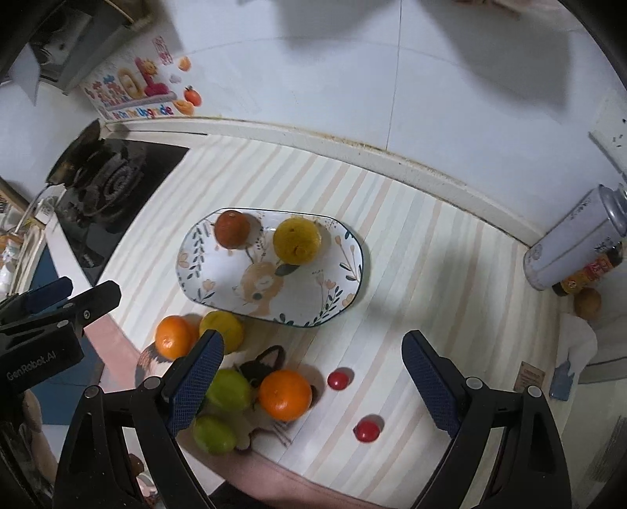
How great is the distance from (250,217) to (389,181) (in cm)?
24.0

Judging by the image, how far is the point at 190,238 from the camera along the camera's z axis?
357mm

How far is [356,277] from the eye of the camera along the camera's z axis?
1.007 feet

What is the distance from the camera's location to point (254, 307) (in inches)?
12.33

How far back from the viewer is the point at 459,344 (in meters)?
0.280

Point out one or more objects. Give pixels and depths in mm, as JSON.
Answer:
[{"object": "plate", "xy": [355, 270], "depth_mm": 311}]

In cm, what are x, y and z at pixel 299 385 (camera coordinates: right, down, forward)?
(-1.4, 13.2, 24.9)

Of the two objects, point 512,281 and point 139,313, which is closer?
point 512,281

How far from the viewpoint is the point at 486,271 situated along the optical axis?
31.2 cm

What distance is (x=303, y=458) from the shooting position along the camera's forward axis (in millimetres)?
245

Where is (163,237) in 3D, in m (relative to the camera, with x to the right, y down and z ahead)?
(-0.282, -0.055, 0.398)

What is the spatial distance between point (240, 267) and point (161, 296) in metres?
0.157

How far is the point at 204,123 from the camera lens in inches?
18.65

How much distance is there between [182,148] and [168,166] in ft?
0.203

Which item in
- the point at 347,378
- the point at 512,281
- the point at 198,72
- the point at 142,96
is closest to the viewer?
the point at 347,378

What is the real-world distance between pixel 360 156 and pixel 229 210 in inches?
9.39

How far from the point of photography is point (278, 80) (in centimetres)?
31.0

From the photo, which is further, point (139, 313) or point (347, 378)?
point (139, 313)
